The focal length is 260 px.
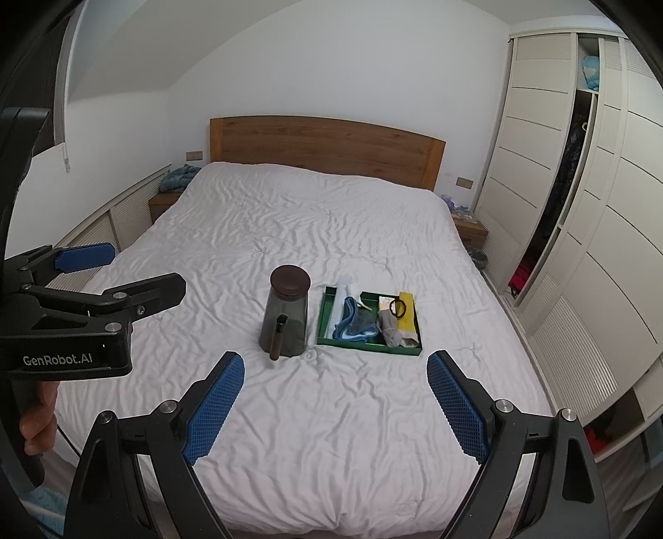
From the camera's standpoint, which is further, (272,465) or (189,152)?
(189,152)

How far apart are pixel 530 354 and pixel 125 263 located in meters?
2.14

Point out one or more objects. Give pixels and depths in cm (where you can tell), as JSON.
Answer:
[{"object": "grey sock", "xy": [390, 330], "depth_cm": 68.3}, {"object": "yellow packet", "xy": [408, 317], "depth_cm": 73.8}, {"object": "folded blue cloth", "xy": [352, 326], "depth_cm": 67.0}, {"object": "green tray", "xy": [370, 345], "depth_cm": 65.1}, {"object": "dark glass jug", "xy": [286, 317]}]

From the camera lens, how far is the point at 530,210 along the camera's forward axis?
1266 millimetres

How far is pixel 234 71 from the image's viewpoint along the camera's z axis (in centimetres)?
135.8

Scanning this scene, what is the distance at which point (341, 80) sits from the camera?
1.44 meters

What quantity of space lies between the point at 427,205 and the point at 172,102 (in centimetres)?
221.5

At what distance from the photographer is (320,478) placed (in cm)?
39.2

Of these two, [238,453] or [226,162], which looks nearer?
[238,453]

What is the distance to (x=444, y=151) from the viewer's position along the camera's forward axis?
166.3 cm

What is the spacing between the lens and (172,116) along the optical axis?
1524mm

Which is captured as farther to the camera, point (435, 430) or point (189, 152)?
point (189, 152)

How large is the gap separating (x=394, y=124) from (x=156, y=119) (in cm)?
189.0

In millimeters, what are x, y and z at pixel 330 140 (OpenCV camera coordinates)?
(-38, -1031, 1678)

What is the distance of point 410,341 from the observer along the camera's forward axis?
2.210 feet

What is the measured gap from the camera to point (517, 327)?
1.35m

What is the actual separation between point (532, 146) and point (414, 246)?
47.33 inches

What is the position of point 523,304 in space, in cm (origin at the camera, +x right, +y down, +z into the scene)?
(121.2, 14.9, 133.3)
